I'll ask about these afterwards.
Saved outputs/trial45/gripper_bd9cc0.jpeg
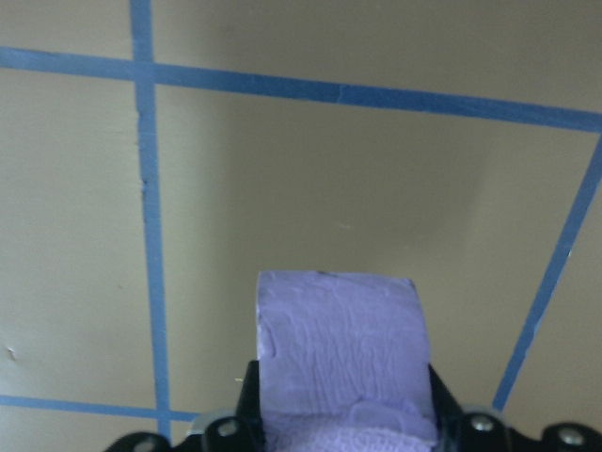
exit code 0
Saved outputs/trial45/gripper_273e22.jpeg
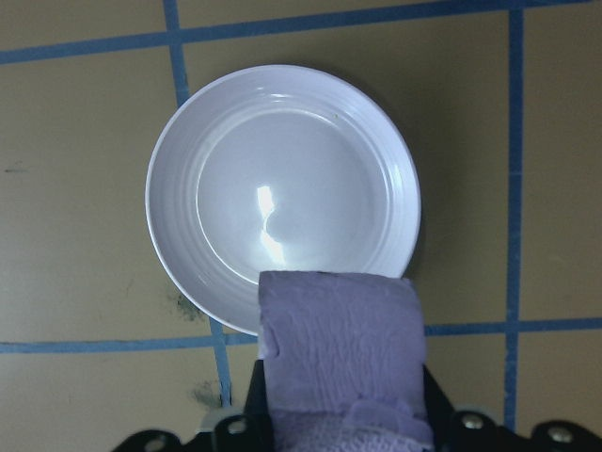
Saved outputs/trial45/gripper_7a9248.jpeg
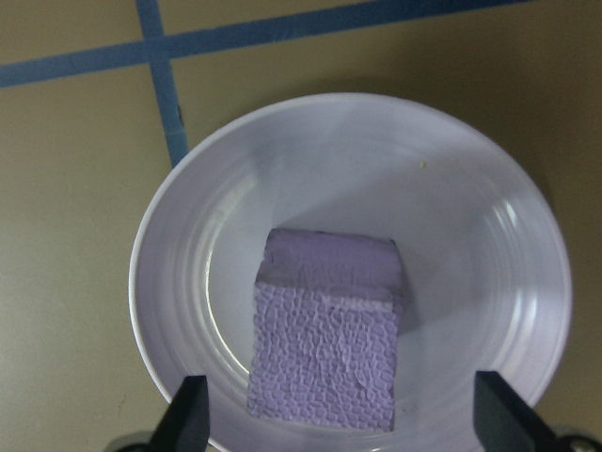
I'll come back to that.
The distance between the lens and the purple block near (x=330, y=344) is 16.8cm.
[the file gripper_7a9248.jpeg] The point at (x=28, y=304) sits 25.2cm from the camera.
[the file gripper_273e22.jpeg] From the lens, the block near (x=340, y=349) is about 14.4cm away.
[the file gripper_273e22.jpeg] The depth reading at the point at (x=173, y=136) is 31.2cm.
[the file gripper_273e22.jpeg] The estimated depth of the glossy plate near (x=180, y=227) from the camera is 33.6cm.
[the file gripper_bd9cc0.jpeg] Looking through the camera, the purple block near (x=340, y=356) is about 14.4cm away.
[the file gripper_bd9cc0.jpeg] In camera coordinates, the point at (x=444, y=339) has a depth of 28.6cm.
